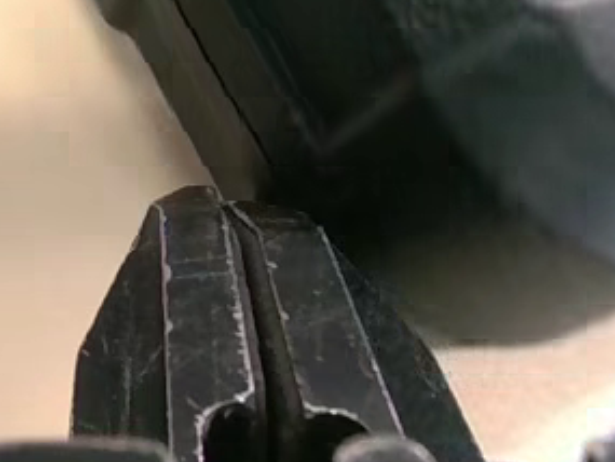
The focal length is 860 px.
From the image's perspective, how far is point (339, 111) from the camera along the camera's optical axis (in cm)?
9.6

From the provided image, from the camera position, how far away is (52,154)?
0.386ft

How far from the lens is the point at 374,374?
6.7 cm

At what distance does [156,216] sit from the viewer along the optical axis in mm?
83

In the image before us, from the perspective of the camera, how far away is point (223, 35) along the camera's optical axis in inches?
4.32

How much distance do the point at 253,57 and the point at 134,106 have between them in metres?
0.03

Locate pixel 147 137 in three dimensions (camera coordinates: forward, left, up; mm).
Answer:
(124, 23, 14)

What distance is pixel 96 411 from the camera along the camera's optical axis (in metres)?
0.06

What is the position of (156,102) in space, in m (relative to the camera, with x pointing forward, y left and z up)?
(0.126, 0.022, 0.019)

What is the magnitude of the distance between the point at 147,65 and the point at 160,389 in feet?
0.25

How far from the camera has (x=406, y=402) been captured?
0.07 metres

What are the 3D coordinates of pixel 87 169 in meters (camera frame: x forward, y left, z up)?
(0.119, 0.031, 0.009)

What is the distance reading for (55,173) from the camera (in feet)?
0.38

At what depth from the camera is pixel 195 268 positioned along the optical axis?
7.4 centimetres
